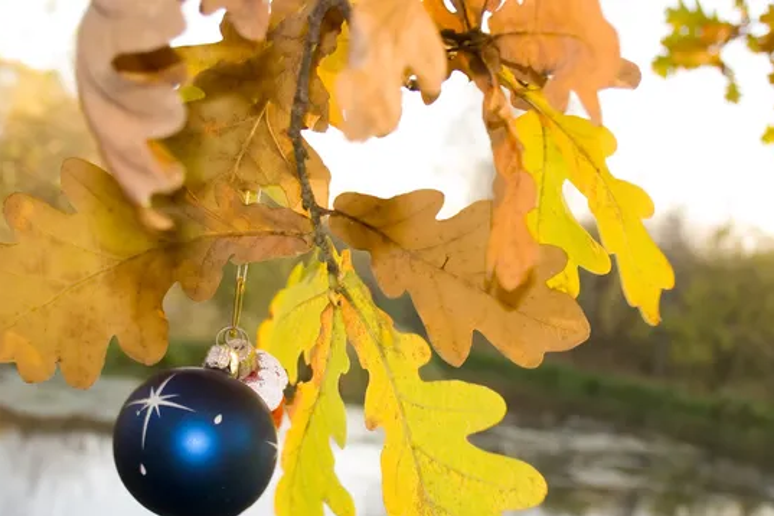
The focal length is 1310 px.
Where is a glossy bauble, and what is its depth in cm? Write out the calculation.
Pixel: (195, 446)
Edge pixels: (116, 424), (274, 466)
Apparent size = √((274 − 116)² + (466 − 424)²) = 163 px
Physical size ≈ 6.0 cm
Distance = focal length × physical size ÷ apparent size = 1310 × 6.0 ÷ 163 = 48.2 cm
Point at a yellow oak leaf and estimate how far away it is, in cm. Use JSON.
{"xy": [108, 271], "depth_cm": 47.3}
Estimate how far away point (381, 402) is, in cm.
50.3
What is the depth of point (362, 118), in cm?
35.0
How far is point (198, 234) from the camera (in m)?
0.476
